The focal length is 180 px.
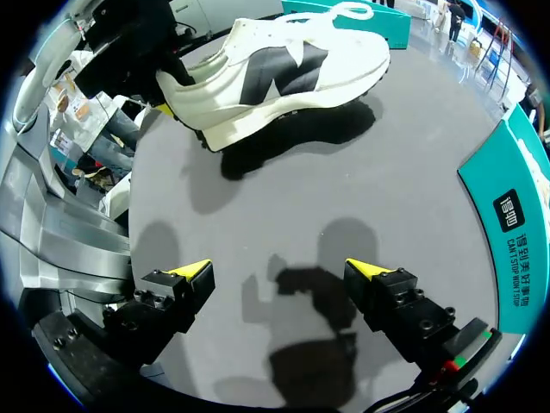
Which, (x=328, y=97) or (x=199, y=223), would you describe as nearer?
(x=328, y=97)

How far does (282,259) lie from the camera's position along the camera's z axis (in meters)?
0.218

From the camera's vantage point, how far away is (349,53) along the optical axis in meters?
0.140

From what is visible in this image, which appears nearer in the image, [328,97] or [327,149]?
[328,97]

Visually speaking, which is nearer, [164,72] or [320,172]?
[164,72]

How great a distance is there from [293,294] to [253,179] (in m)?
0.167

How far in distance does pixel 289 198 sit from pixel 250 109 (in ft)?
0.403

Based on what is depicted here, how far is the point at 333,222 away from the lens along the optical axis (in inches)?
8.60

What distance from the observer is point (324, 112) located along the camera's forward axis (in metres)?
0.276

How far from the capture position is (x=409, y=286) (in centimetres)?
6.4

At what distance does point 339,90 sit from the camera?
6.50 inches

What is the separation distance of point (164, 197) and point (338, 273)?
1.032 ft

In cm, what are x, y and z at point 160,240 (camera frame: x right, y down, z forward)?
(-19.8, 6.0, 26.9)

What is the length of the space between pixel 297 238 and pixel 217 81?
204 millimetres

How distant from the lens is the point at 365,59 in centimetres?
13.9

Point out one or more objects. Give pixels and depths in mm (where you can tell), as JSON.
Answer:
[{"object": "white sneaker", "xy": [275, 71], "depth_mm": 157}, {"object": "teal shoebox wall", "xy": [516, 223]}]

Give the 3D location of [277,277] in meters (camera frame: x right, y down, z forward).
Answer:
(0.003, 0.087, 0.213)

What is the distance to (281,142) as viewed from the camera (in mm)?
273
